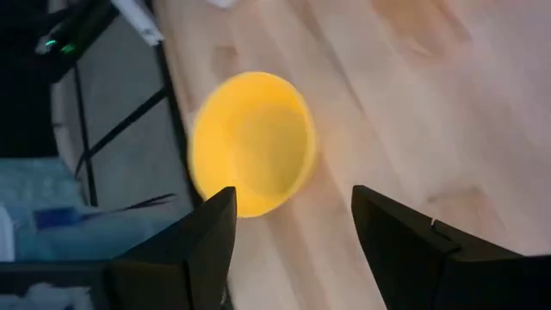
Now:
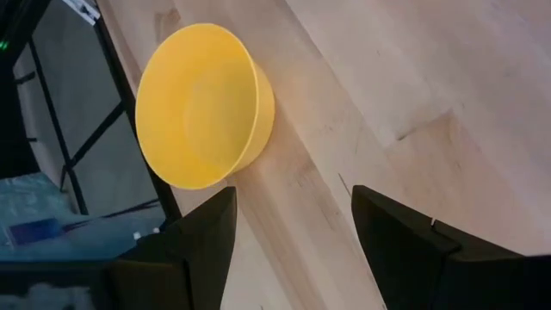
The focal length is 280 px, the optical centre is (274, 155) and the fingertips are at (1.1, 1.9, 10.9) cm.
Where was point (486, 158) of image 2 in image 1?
[509, 234]
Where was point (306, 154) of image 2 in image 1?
[341, 199]
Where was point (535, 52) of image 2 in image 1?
out of view
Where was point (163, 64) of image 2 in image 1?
[220, 103]
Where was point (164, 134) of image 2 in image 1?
[214, 165]
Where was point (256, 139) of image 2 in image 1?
[301, 182]
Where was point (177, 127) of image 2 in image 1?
[226, 158]
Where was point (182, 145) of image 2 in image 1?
[229, 174]
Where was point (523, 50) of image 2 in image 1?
out of view
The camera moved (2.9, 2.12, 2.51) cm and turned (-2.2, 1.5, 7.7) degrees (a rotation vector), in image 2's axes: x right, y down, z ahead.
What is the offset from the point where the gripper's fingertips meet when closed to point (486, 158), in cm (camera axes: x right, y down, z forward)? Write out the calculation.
In image 1: (509, 234)
Lens distortion: small
Corrected for the turn = (509, 234) rotated by (2.2, -1.5, -7.7) degrees = (502, 190)
Disparity in y = 190 - 158 = 32 px
Pixels from centre = 190 - 155 = 35 px
Depth = (focal length × move down - pixels from centre × move ahead) / disparity = (280 × 2.12 - 35 × 2.51) / 32 = (593.6 - 87.85) / 32 = 505.75 / 32 = 15.8 cm
Right of the camera = (x - centre x) × depth / focal length = (486 - 274) × 15.8 / 280 = 12.0 cm
Down from the camera = (y - centre y) × depth / focal length = (158 - 155) × 15.8 / 280 = 0.2 cm
From the fingertips = (right, down, depth) - fingertips = (12.0, 0.2, 15.8) - (1.1, 1.9, 10.9) = (10.9, -1.7, 4.9) cm
Would the fingertips close on that exact spot? no
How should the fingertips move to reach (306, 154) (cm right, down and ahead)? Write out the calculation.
In image 1: (341, 199)
Lens distortion: small
Corrected for the turn = (341, 199) rotated by (2.2, -1.5, -7.7) degrees = (338, 179)
Disparity in x = 338 - 306 = 32 px
Pixels from centre = 338 - 274 = 64 px
Depth = (focal length × move right - pixels from centre × move ahead) / disparity = (280 × 2.9 - 64 × 2.51) / 32 = (812 - 160.64) / 32 = 651.36 / 32 = 20.4 cm
Right of the camera = (x - centre x) × depth / focal length = (306 - 274) × 20.4 / 280 = 2.3 cm
Down from the camera = (y - centre y) × depth / focal length = (154 - 155) × 20.4 / 280 = -0.1 cm
From the fingertips = (right, down, depth) - fingertips = (2.3, -0.1, 20.4) - (1.1, 1.9, 10.9) = (1.2, -2.0, 9.5) cm
Would the fingertips close on that exact spot? no
